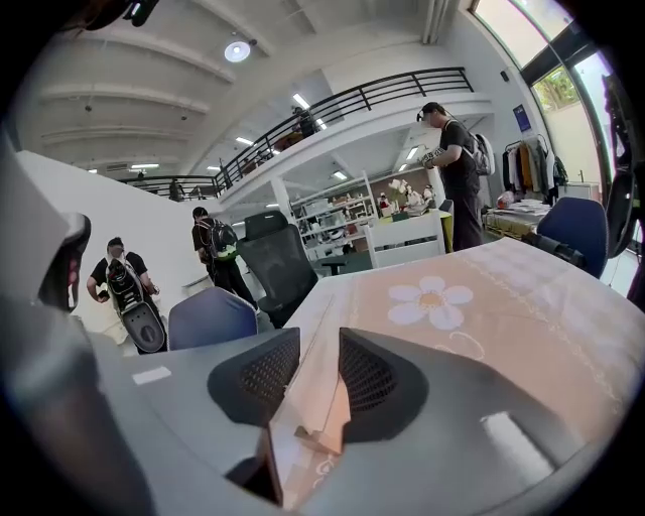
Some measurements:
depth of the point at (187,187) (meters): 3.768
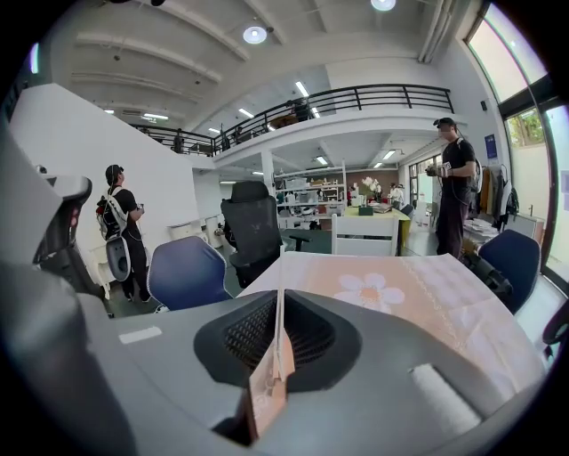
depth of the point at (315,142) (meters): 3.554
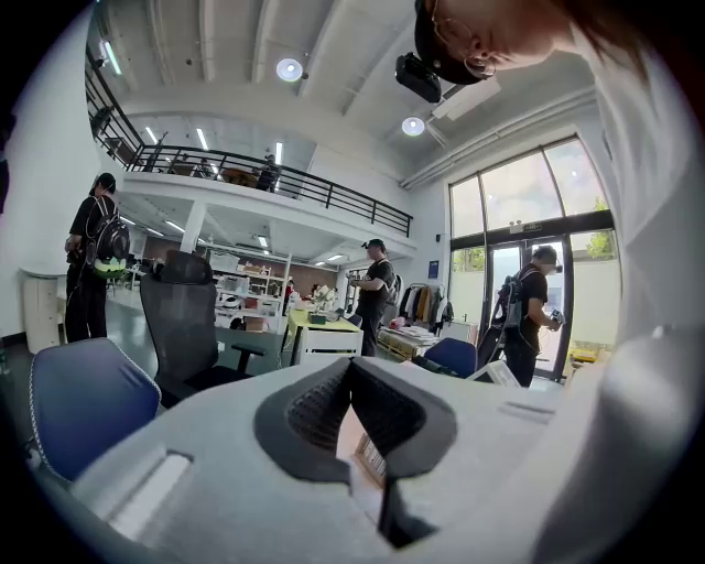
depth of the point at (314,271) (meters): 8.093
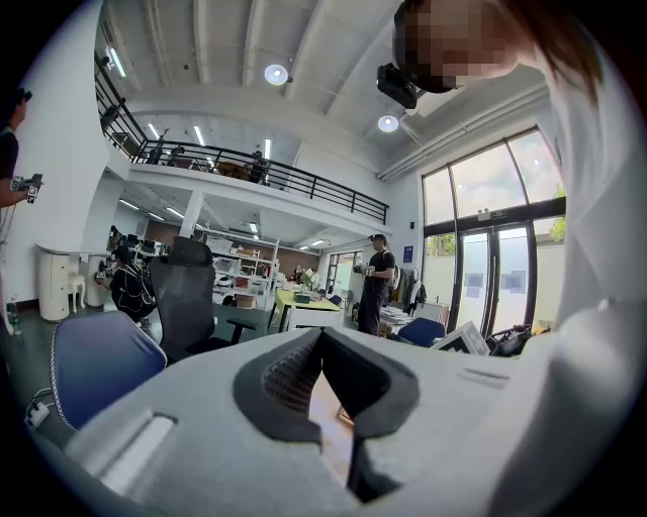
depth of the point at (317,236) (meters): 5.803
